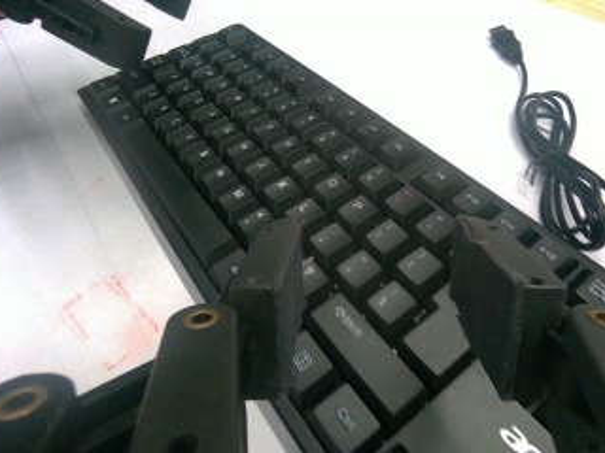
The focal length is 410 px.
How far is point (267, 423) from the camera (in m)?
0.15
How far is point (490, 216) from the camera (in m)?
0.18
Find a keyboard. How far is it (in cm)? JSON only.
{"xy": [248, 146], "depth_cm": 21.4}
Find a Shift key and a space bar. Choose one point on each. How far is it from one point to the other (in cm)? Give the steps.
Shift key: at (382, 380), depth ≈ 13.4 cm
Space bar: at (207, 236), depth ≈ 17.9 cm
Offset across the image ≈ 8.6 cm
Depth offset = 17.9 - 13.4 = 4.5 cm
Total distance = √(offset across the image² + depth offset²) = √(8.6² + 4.5²) = 9.7 cm
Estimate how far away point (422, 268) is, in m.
0.16
